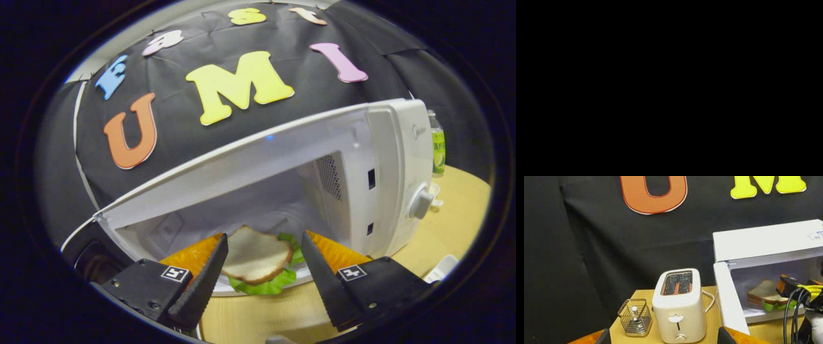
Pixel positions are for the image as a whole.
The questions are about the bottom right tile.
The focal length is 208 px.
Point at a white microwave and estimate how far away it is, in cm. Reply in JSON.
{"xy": [774, 246], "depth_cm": 45.9}
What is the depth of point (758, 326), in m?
0.498
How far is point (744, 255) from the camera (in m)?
0.443
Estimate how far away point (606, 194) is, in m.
0.807
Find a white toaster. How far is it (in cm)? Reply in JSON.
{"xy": [680, 306], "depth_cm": 44.7}
